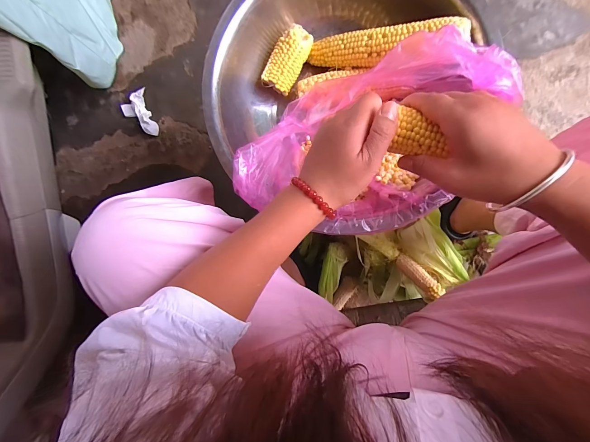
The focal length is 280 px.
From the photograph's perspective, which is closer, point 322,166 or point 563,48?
point 322,166

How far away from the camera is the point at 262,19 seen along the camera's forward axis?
0.40 m

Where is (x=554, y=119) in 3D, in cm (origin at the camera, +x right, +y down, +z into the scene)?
(59.7, -23.4, 64.1)

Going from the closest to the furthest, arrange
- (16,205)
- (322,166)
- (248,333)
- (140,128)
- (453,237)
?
(322,166) → (248,333) → (16,205) → (453,237) → (140,128)

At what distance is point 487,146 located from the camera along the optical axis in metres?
0.21

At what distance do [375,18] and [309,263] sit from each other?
0.49 metres

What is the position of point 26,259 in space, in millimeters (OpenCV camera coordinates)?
(-463, 66, 481)

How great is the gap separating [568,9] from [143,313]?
0.99m

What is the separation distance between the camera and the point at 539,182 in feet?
0.66

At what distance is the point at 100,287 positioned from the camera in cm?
27.0

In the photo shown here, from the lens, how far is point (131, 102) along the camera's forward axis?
72.7 centimetres

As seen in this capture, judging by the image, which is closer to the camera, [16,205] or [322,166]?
[322,166]

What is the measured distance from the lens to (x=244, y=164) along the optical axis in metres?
0.32

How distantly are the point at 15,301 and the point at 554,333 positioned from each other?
748 mm

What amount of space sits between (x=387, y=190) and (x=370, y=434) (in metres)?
0.25

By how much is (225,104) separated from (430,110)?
0.24 m

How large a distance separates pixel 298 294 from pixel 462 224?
1.408ft

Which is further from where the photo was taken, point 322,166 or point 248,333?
point 248,333

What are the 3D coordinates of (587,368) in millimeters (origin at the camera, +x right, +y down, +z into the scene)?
(258, 130, 246)

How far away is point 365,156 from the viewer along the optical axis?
0.25 m

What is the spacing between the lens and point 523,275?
0.30 m

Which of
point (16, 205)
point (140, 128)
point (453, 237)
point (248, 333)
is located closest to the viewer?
point (248, 333)

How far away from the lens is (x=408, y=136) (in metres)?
0.26
